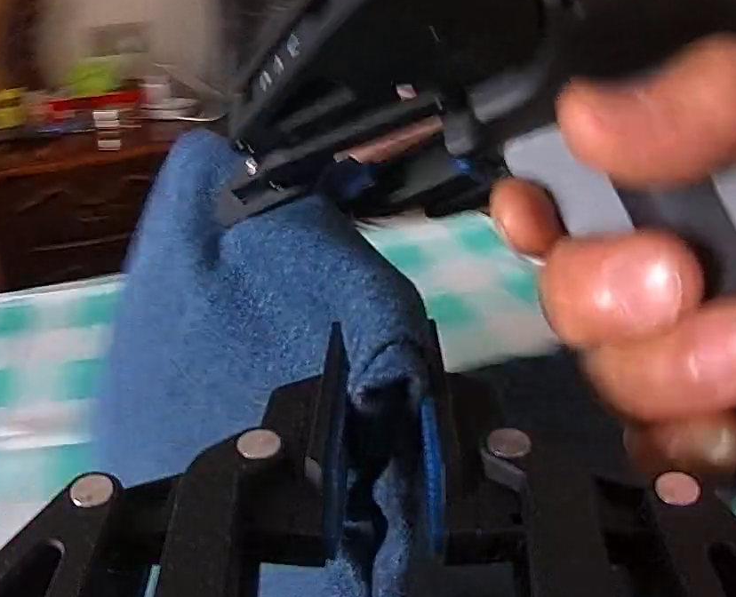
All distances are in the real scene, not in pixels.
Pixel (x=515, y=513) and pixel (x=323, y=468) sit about 0.031 m from each other.
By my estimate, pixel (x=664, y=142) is 0.076 m from the camera.
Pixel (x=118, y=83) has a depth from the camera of 1.280 m.
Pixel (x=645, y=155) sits 0.079 m from the camera.
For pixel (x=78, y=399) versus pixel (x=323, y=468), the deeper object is pixel (x=78, y=399).
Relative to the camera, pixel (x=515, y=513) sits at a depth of 0.077 m.
